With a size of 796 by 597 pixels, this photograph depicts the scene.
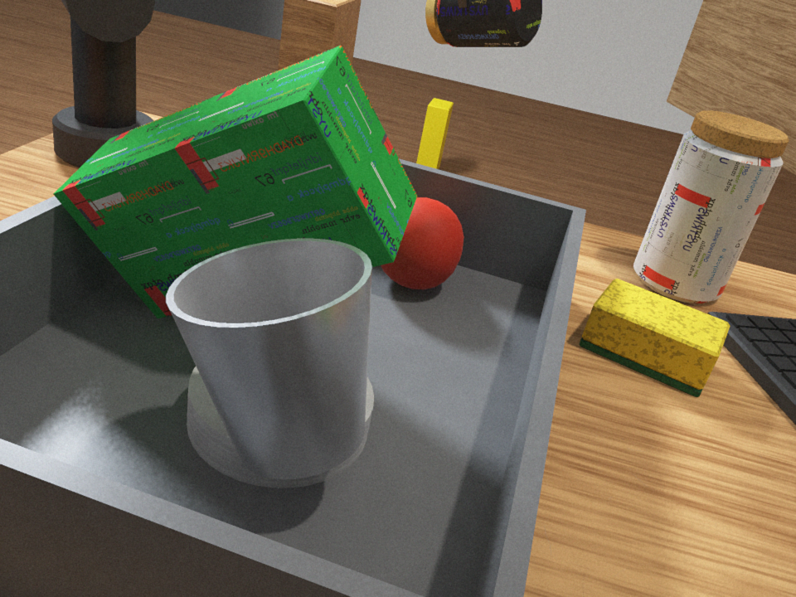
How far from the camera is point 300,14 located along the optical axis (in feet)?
5.412

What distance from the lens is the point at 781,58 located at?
178.04 inches

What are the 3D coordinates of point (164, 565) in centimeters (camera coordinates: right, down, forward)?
(-7.8, 9.0, 24.1)

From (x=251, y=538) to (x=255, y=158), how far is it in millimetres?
192

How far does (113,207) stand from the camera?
1.308 ft

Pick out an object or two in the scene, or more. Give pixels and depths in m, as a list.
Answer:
- sponge [655,336]: 0.491 m
- box [245,177]: 0.365 m

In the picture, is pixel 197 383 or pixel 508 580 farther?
pixel 197 383

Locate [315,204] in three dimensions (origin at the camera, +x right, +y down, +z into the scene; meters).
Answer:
(-0.042, -0.048, 0.366)

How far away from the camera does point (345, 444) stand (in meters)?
0.313

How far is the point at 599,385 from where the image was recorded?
48.4 centimetres

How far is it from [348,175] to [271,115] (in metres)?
0.046

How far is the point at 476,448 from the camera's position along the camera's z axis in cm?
40.2

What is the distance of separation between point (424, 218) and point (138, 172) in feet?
0.665

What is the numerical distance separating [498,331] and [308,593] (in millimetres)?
314

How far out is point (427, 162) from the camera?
3.180 meters

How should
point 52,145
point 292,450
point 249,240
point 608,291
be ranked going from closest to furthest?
point 292,450
point 249,240
point 608,291
point 52,145

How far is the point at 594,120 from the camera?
4.653m

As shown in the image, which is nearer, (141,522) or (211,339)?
(141,522)
